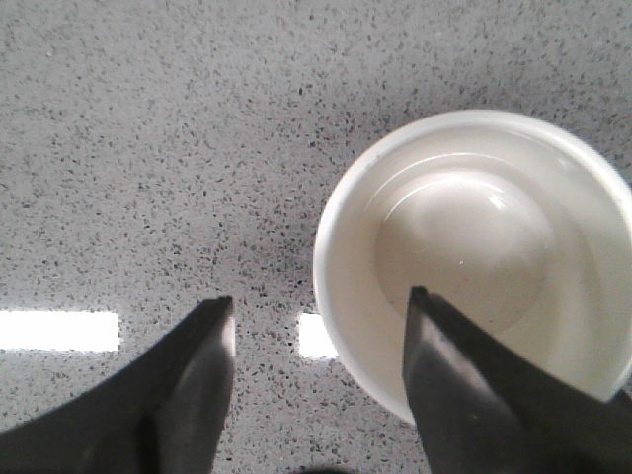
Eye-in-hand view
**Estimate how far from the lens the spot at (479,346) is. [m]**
0.089 metres

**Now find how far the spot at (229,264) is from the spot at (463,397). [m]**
0.178 metres

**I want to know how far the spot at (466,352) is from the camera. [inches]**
3.4 inches

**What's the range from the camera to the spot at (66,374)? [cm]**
26.7 centimetres

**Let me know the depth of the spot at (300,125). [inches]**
9.6 inches

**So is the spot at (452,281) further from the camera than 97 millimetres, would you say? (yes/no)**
Yes

